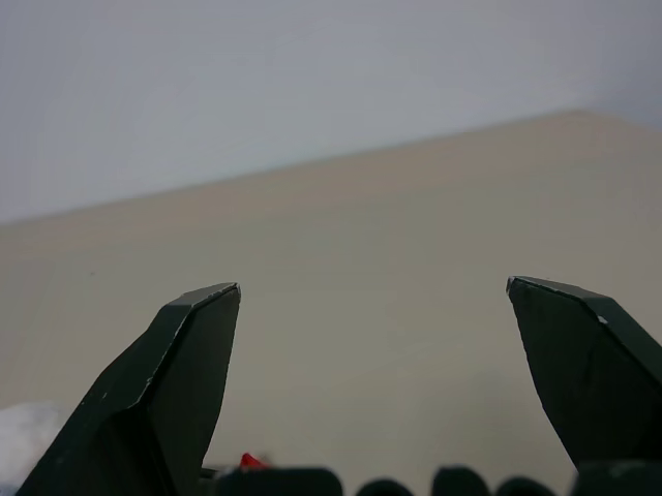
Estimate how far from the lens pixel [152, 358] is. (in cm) 6.5 cm.
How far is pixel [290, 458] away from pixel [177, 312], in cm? 16.5 cm.
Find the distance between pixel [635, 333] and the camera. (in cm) 6.8 cm.
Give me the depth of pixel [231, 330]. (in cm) 9.8 cm.
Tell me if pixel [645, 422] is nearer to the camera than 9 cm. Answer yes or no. Yes.
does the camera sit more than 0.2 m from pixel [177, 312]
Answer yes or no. No.
